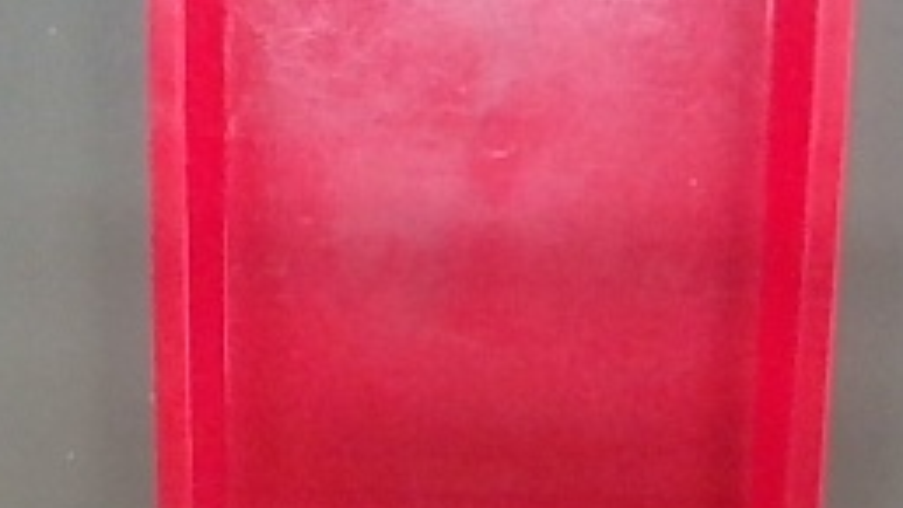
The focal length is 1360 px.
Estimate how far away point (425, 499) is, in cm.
56.7
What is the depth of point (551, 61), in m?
0.537
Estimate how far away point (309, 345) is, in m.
0.558
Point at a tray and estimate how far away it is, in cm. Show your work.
Position in the image: (498, 204)
Endpoints: (152, 190), (841, 203)
Apparent size = sqrt((841 - 152)^2 + (203 - 190)^2) = 689 px
True size ≈ 26.4 cm
Distance from the camera = focal length * true size / apparent size = 1360 * 26.4 / 689 = 52.1 cm
